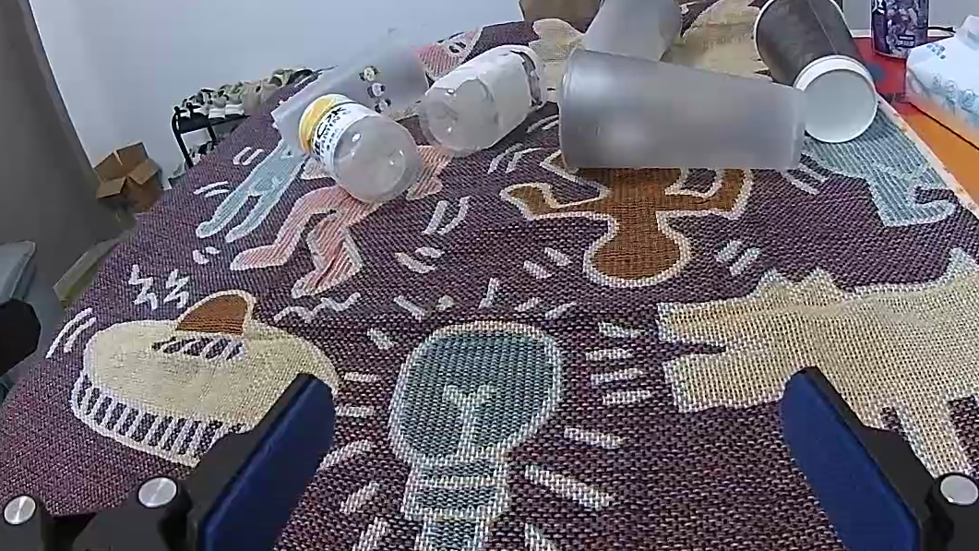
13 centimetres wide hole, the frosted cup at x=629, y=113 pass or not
Yes
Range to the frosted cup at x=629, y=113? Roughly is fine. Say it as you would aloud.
Thirty-four centimetres
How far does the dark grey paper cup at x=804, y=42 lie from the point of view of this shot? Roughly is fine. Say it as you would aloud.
Thirty-eight centimetres
